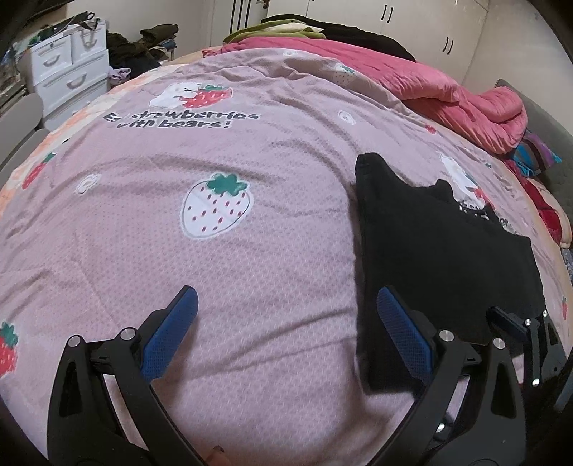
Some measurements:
**Question:** depth from camera for the pink strawberry-print bedspread at 179,251
Tell me briefly.
**Answer:** 14.7 cm from the camera.

**Question:** Work out which of pixel 287,254 and pixel 262,206 is closer to the camera. Tell me briefly.
**Answer:** Should be pixel 287,254.

**Question:** nearer the camera? pixel 368,337 or pixel 199,182
Tell me briefly.
**Answer:** It's pixel 368,337.

**Question:** What depth does the camera see pixel 433,249 at? Tell me briefly.
**Answer:** Approximately 17.3 cm.

**Question:** How far from the camera would you say pixel 342,288 is? Tell me briefly.
**Answer:** I'd estimate 15.6 cm.

**Question:** So how far away from us is pixel 330,244 in this picture? Tell me briefly.
**Answer:** Estimated at 17.7 cm.

